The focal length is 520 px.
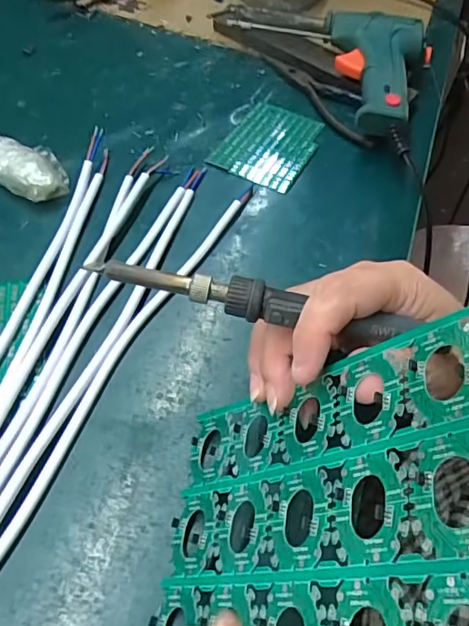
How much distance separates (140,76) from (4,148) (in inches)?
5.90

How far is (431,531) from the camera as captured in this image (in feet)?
0.499

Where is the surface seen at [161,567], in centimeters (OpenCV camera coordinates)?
(-3.2, 11.6, 25.1)

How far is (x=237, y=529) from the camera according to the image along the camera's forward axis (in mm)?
226

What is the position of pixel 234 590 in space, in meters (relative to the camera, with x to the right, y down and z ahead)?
(0.001, 0.107, 0.210)

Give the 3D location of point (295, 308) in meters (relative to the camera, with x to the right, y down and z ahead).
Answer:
(0.027, -0.002, 0.225)

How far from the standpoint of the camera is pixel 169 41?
0.497 m

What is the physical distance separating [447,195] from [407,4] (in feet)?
2.979

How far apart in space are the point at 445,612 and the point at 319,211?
0.287m

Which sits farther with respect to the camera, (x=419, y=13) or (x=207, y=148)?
(x=419, y=13)

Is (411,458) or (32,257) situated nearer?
(411,458)

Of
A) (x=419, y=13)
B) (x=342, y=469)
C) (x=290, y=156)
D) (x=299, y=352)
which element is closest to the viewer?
(x=342, y=469)

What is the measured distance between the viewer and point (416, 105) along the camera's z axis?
0.437 metres

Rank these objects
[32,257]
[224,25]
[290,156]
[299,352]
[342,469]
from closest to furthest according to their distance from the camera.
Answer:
[342,469] → [299,352] → [32,257] → [290,156] → [224,25]

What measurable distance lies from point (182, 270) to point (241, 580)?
0.640 ft

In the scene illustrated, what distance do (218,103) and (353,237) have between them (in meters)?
0.184

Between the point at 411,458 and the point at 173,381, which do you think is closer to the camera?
the point at 411,458

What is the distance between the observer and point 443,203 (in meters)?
1.381

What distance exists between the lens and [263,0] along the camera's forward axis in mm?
522

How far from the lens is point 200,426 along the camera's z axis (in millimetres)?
288

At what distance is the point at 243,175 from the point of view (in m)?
0.398

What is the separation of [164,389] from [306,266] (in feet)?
0.414

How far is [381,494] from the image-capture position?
17.3 centimetres
